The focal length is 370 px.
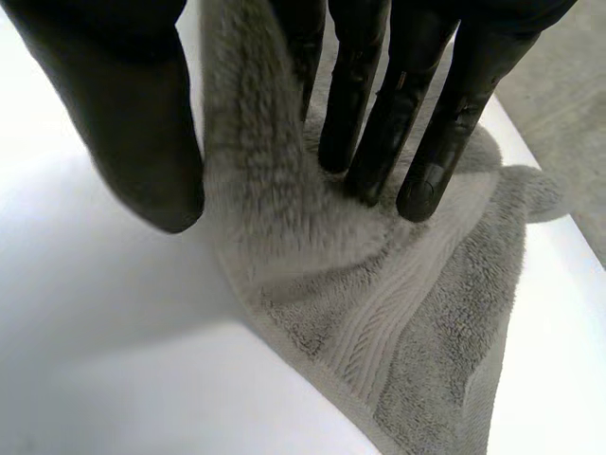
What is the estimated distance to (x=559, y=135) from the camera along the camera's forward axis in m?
0.57

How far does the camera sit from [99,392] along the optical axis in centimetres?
17.6

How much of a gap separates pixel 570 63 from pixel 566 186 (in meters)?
0.18

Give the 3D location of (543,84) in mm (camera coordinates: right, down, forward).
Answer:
(383, -219, 581)

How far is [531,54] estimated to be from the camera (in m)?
0.59

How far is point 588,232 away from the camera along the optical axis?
1.796ft

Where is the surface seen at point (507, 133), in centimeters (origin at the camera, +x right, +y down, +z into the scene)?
(32.4, -14.2, 57.8)

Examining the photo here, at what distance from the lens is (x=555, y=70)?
56.7cm

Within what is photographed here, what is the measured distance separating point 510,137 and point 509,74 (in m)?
0.12

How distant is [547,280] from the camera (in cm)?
39.8

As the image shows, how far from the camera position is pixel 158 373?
18.8 centimetres

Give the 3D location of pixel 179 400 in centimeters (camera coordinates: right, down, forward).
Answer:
(-6.1, 8.9, 18.7)

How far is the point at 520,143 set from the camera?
585 millimetres

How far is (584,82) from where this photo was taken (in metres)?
0.54
